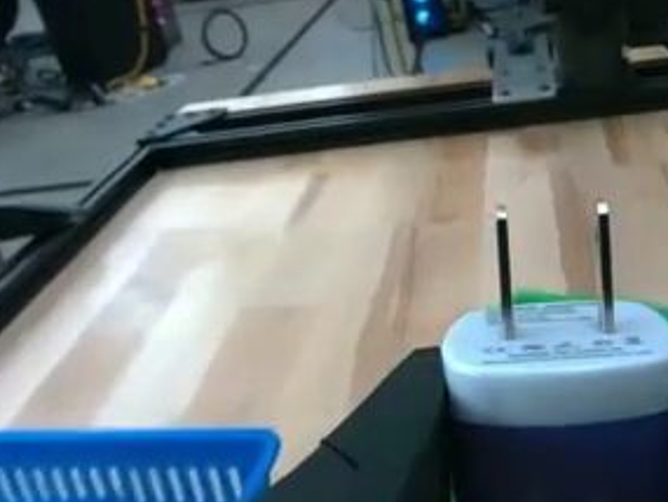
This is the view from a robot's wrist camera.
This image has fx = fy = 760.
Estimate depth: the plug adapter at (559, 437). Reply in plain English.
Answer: That's 7.8 centimeters.
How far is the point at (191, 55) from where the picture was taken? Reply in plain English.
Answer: 452.6 centimeters from the camera.
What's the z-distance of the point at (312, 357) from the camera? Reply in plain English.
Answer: Roughly 37.4 centimeters.
